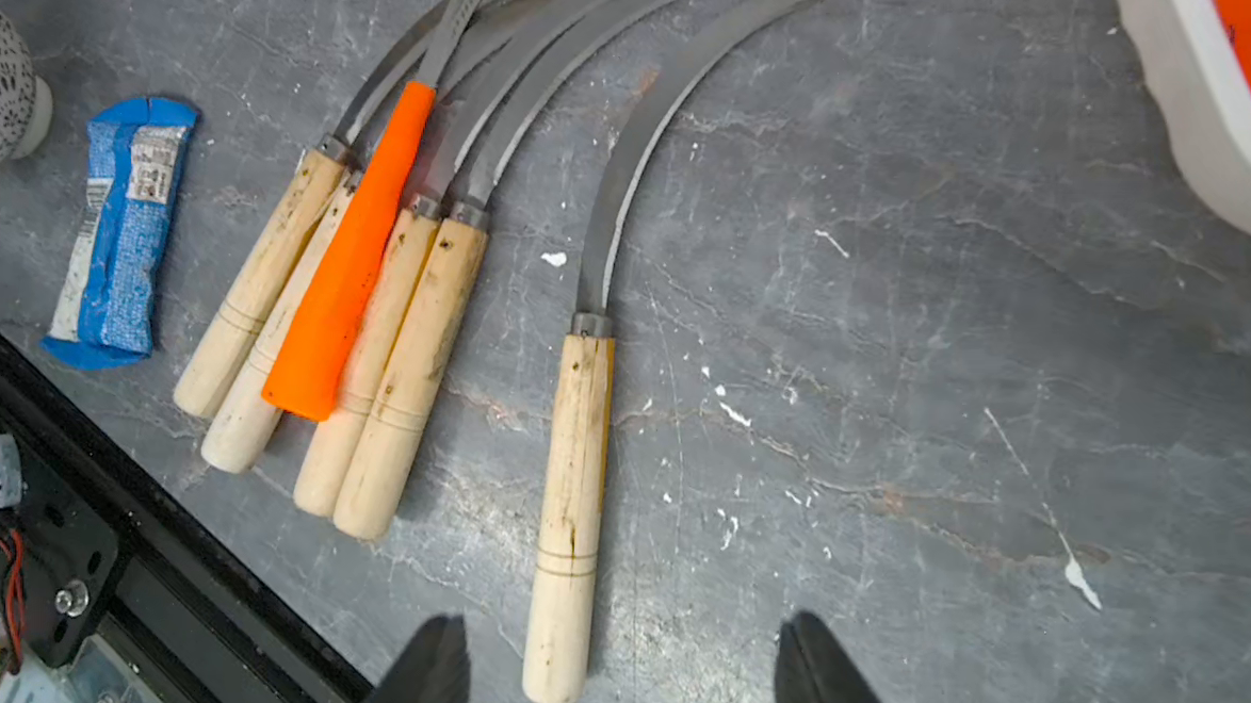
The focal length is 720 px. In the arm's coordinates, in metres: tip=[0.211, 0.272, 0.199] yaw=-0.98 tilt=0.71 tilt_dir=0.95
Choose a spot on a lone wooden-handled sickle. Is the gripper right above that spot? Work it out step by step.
Lone wooden-handled sickle: at (572, 472)
Where the gripper would land: (771, 489)
Gap right in the image ≈ -0.072 m
Gap up in the image ≈ 0.005 m
Image right, in the arm's axes = (cos(yaw), sin(yaw)) = (cos(-0.98), sin(-0.98)) = (0.557, -0.830)
Image up, in the arm's axes = (-sin(yaw), cos(yaw)) = (0.830, 0.557)
Move = gap right · image right + gap up · image up = -0.072 · (0.557, -0.830) + 0.005 · (0.830, 0.557) = (-0.036, 0.063) m
New position = tip + move = (0.211, 0.272) + (-0.036, 0.063) = (0.175, 0.335) m
Length of the move = √((-0.036)² + 0.063²) = 0.073 m
Lined up (within 0.02 m)? 0.073 ≥ 0.02, so no
